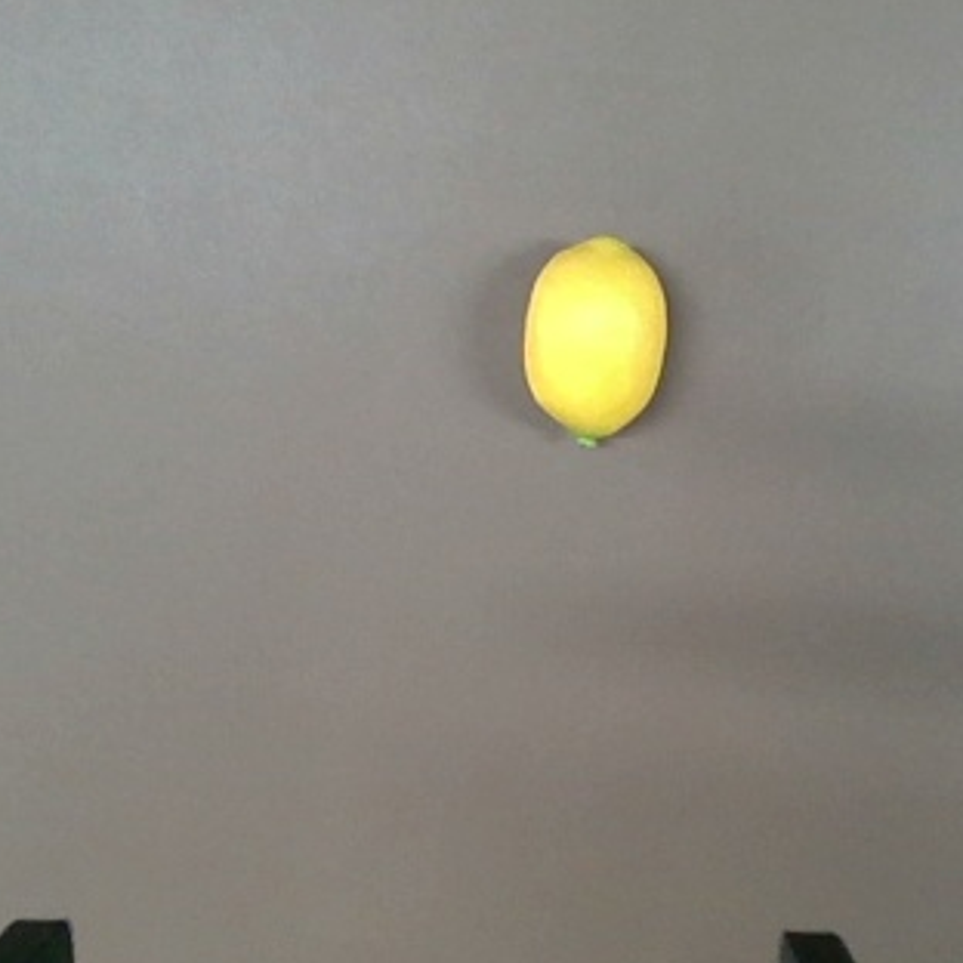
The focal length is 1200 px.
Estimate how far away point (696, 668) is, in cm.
60.1
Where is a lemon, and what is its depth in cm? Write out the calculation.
Location: (594, 341)
Opposite edges: (595, 239), (595, 442)
Apparent size = 442 − 239 = 203 px
True size ≈ 8.9 cm
Depth = focal length × true size ÷ apparent size = 1200 × 8.9 ÷ 203 = 52.6 cm
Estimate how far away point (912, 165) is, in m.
0.54
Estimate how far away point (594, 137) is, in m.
0.55
